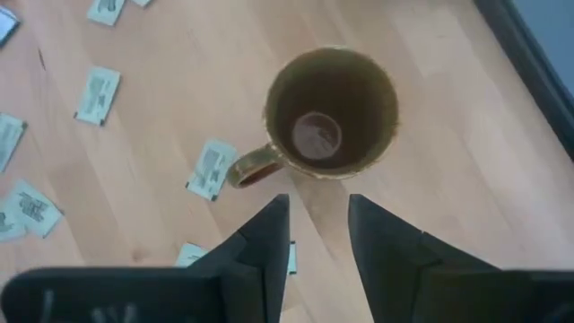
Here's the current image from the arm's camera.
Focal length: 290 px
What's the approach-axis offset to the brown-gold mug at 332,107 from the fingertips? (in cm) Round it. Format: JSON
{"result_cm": 20}

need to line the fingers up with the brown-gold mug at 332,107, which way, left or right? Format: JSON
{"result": "right"}

